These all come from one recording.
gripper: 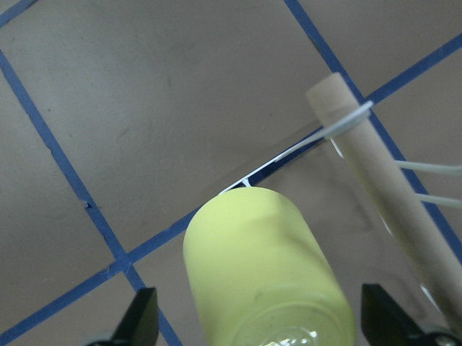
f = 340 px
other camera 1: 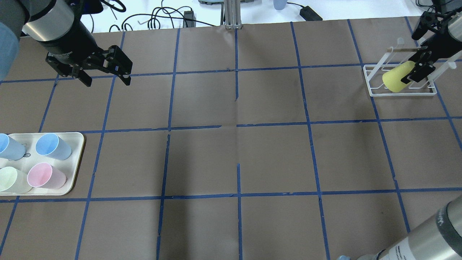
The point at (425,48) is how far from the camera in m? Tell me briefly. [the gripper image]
0.280 m, roughly.
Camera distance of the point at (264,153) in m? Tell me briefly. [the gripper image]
About 0.282 m from the camera.
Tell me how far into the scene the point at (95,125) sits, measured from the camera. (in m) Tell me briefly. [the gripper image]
It's roughly 0.289 m from the lens.
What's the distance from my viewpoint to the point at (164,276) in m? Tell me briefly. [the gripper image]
About 0.282 m.
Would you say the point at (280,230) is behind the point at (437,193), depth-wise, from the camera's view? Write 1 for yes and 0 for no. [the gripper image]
0
